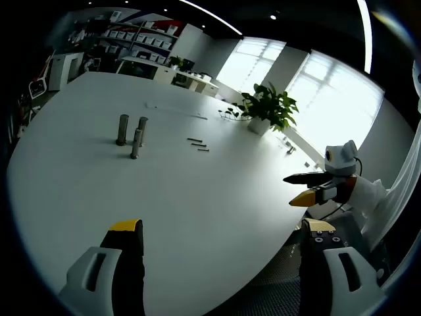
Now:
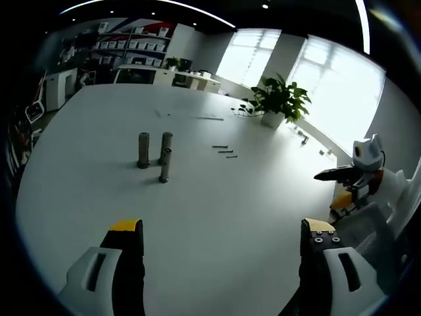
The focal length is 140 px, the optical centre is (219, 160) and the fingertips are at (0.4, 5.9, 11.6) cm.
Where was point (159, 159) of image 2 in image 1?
[134, 139]
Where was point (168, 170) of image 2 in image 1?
[137, 147]
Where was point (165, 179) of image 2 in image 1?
[135, 156]
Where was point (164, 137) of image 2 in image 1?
[140, 121]
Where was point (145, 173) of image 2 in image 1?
[120, 149]
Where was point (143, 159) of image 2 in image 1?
[121, 138]
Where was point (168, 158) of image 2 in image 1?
[138, 137]
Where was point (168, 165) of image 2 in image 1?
[138, 143]
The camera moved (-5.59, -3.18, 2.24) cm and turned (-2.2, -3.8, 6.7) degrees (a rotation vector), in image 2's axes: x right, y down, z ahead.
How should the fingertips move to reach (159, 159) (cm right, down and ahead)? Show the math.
Match in image 1: (134, 139)
Lens distortion: too large to triangulate
Estimated depth ≈ 26.2 cm
Right of the camera ≈ -12.0 cm
Down from the camera ≈ -0.2 cm
Offset = (right, down, depth) - fingertips = (-12.0, -0.2, 26.2) - (0.4, 5.9, 11.6) = (-12.4, -6.1, 14.6) cm
Would the fingertips close on that exact spot? no
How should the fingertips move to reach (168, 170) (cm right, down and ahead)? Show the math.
Match in image 1: (137, 147)
Lens distortion: too large to triangulate
Estimated depth ≈ 22.1 cm
Right of the camera ≈ -8.5 cm
Down from the camera ≈ 1.6 cm
Offset = (right, down, depth) - fingertips = (-8.5, 1.6, 22.1) - (0.4, 5.9, 11.6) = (-8.9, -4.3, 10.5) cm
Would the fingertips close on that exact spot? no
